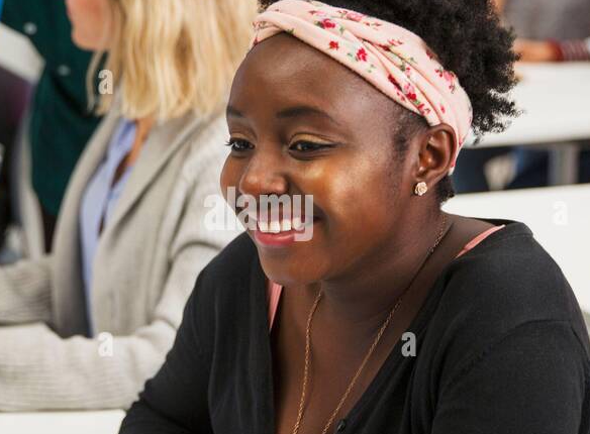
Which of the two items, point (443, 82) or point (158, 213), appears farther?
point (158, 213)

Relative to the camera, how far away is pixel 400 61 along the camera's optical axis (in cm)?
123

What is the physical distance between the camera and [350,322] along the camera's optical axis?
1.36 meters

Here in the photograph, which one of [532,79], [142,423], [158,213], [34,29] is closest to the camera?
[142,423]

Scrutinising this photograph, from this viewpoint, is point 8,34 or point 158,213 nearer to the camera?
point 158,213

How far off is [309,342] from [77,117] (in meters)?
1.47

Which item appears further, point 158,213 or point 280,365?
point 158,213

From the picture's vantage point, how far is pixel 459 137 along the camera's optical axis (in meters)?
1.27

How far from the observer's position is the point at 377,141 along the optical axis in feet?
3.99

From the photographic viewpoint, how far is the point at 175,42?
6.20 ft

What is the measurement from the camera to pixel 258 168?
4.00 ft

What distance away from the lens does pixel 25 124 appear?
3.12 meters

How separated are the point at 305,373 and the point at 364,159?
28 cm

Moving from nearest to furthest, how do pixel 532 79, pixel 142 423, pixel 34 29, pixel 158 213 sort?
pixel 142 423, pixel 158 213, pixel 34 29, pixel 532 79

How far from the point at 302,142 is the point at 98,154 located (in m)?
0.97

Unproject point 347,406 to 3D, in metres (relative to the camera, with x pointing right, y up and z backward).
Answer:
(0.05, -0.19, -1.33)

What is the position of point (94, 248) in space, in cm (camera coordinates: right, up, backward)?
(-32, -5, -211)

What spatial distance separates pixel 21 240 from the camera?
3.29 metres

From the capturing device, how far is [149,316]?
1940 mm

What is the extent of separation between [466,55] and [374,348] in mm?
301

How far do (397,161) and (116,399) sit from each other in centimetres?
71

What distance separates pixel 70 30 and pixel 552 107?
4.73ft

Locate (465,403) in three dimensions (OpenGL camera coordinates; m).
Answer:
(0.15, -0.16, -1.18)
